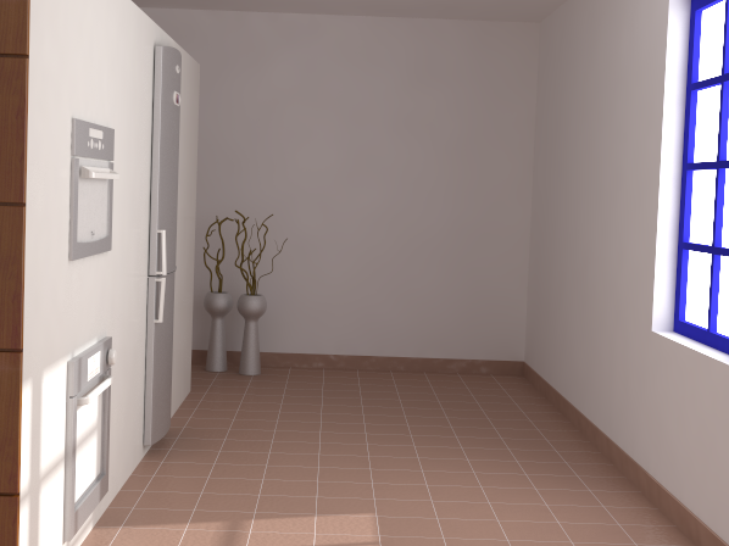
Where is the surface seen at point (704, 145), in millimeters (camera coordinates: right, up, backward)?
(1463, 550, -4680)

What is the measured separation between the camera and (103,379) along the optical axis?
399 centimetres

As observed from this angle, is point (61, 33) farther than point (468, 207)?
No

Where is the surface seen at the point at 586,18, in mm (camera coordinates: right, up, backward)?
(1266, 1448, -6151)

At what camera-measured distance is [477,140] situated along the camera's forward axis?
7.64 m

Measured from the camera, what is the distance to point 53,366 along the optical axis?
10.8 feet

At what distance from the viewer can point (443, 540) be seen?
4.00m

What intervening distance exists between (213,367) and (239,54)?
7.19 ft

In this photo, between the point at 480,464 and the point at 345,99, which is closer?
the point at 480,464

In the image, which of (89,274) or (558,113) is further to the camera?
(558,113)

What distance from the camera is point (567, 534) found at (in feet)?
13.6

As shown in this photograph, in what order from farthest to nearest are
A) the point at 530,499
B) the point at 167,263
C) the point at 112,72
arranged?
the point at 167,263
the point at 530,499
the point at 112,72

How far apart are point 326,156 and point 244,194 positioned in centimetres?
64

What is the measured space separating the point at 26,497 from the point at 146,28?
7.68 feet

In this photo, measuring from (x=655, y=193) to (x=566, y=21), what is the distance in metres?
2.31

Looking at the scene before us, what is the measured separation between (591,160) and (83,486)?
3398 millimetres

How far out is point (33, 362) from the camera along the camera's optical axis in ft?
10.1

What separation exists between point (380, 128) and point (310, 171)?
1.91 ft

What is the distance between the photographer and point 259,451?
5217 mm

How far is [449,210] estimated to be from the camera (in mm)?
7671

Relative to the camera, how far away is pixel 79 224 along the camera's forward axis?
3535mm

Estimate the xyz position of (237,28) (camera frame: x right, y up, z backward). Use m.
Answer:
(-0.89, 1.71, -7.53)

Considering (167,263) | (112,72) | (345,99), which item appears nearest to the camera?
(112,72)
